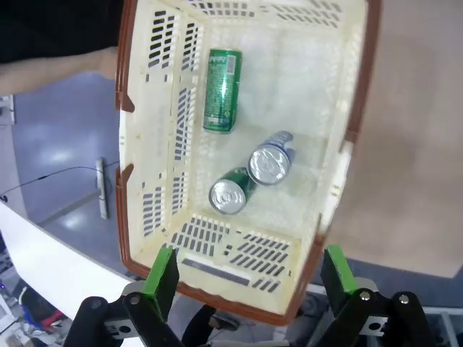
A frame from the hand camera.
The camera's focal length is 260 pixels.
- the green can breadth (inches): 2
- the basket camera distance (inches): 14
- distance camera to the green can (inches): 15
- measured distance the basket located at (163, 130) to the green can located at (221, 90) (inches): 4
